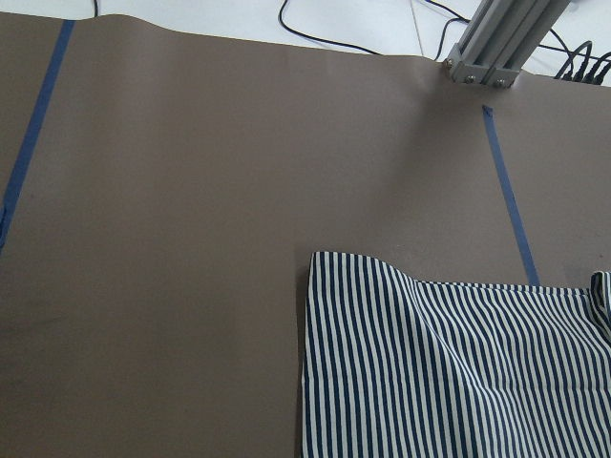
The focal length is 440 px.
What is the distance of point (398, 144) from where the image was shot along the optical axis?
1.325 feet

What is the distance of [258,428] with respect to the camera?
274 millimetres

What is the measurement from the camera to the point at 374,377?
0.982 feet

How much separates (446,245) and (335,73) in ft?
0.651

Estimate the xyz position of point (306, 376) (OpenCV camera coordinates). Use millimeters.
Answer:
(1, 96, 294)

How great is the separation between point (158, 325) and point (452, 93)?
0.351 meters

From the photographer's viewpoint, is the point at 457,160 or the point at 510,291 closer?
the point at 510,291

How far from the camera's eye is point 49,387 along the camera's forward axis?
0.265m

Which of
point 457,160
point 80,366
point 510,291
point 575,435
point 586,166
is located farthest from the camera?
point 586,166

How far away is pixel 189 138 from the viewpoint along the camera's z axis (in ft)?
1.204

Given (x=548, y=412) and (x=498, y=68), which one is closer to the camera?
(x=548, y=412)

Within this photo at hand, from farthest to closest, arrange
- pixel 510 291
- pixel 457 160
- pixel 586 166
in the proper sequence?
pixel 586 166 → pixel 457 160 → pixel 510 291

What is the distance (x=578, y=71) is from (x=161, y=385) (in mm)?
649

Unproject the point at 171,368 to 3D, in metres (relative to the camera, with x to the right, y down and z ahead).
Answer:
(-0.085, 0.087, 0.282)

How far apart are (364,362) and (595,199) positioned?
0.927ft

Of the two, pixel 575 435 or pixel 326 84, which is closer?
pixel 575 435

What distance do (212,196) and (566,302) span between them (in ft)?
0.966

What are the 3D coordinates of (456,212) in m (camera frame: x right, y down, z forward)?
(0.129, -0.016, 0.379)

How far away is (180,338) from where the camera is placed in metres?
0.292

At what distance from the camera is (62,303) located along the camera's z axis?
0.289 meters

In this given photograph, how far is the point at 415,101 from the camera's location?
17.05 inches

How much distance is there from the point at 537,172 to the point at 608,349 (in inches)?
6.61

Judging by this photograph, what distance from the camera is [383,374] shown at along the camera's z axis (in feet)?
0.987
